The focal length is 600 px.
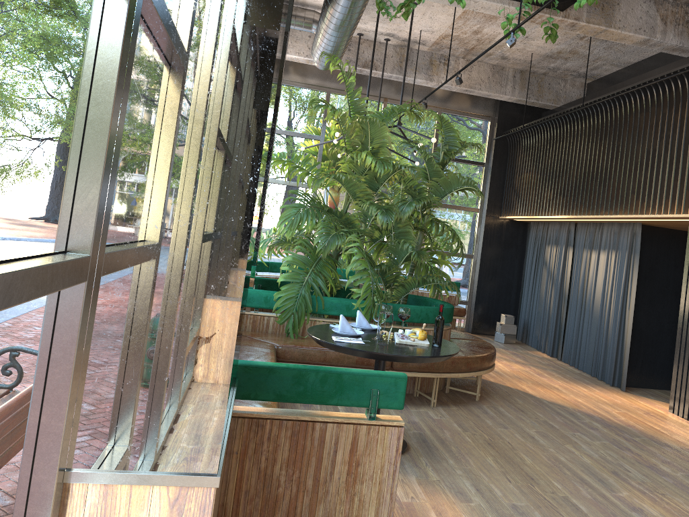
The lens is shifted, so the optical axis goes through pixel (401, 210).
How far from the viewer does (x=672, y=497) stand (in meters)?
3.97

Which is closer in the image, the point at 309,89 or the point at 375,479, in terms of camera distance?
the point at 375,479

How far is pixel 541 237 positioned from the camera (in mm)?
9849

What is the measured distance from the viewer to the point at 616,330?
24.1 feet

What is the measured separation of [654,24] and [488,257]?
4894mm

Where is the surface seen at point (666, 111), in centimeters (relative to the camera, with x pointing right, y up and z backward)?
(283, 106, -638)

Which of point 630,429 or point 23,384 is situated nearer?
point 23,384

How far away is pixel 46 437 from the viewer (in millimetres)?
1480

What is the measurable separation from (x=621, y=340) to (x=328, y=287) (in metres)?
3.67

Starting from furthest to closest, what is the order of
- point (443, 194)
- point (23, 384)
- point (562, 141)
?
point (562, 141), point (443, 194), point (23, 384)

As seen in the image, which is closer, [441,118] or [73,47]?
[73,47]

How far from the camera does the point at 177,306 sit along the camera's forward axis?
1.61 meters

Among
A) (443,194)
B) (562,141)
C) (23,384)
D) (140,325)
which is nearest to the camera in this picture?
(23,384)

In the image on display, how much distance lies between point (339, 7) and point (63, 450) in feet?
15.5

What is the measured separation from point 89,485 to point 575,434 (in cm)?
441

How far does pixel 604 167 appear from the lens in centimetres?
733

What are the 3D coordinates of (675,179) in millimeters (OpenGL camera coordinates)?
(2767, 316, -6041)

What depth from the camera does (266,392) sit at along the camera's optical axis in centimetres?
267

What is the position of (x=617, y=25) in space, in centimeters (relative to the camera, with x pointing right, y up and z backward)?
(231, 198, -641)

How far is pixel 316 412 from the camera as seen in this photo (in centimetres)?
276

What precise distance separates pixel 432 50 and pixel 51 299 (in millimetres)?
8467

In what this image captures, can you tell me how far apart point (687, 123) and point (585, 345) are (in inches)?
134

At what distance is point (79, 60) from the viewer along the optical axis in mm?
1403
